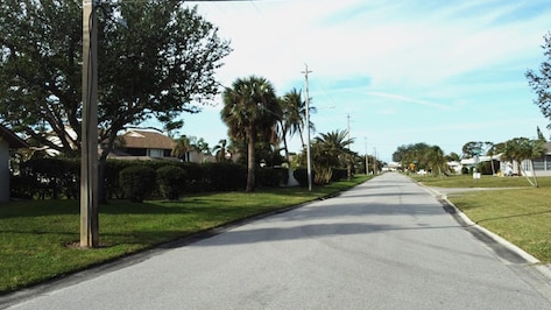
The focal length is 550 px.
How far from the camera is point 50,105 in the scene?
20307mm

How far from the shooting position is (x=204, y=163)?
3653 centimetres

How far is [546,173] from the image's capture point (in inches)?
2371

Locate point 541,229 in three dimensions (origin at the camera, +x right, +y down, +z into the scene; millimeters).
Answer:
(7014, 1954, 14327)

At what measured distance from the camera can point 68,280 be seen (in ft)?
29.3

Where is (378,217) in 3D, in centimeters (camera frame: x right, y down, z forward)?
(359, 218, 1912)

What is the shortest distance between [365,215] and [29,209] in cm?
1134

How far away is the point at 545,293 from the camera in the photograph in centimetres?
750

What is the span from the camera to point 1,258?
33.3 ft

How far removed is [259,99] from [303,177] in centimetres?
1523

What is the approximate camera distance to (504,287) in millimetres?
7853

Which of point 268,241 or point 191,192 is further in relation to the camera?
point 191,192

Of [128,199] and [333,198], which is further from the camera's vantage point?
[333,198]

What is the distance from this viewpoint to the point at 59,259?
1035 cm

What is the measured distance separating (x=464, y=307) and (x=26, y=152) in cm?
2971

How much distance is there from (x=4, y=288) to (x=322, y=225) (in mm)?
10183

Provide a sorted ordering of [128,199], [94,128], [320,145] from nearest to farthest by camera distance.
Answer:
[94,128] < [128,199] < [320,145]

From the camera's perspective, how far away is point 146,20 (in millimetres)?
18381

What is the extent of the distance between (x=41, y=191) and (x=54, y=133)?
253cm

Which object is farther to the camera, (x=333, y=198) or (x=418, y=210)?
(x=333, y=198)

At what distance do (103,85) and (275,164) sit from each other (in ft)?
139

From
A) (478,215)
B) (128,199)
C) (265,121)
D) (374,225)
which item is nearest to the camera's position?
(374,225)

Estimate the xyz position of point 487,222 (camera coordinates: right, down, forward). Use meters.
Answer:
(6.71, 2.12, 17.20)
